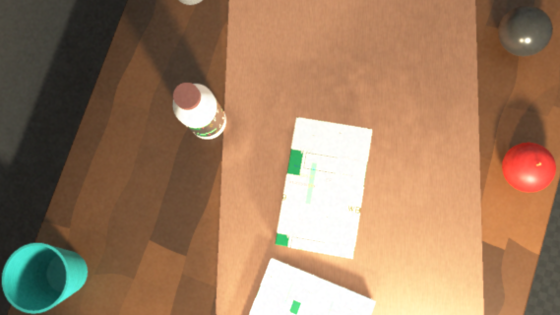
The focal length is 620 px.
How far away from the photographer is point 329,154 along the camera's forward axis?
777mm

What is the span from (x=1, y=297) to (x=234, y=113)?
1.775 feet

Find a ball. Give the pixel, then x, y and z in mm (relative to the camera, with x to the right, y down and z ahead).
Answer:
(525, 31), at (311, -161, 787)

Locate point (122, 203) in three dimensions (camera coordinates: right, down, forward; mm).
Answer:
(-215, 62, 843)

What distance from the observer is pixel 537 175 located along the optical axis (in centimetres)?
77.2

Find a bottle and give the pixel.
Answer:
(199, 110)

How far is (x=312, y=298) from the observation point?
788mm

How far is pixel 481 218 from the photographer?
0.824 metres

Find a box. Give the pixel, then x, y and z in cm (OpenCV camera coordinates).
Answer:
[324,187], at (5.5, 3.7, 77.2)

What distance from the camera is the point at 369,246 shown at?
82.3 centimetres

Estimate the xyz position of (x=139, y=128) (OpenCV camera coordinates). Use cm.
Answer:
(-19.6, -4.0, 85.4)

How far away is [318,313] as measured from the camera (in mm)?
786

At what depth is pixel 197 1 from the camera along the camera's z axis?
86.7 centimetres

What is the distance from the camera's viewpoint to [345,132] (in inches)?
30.69
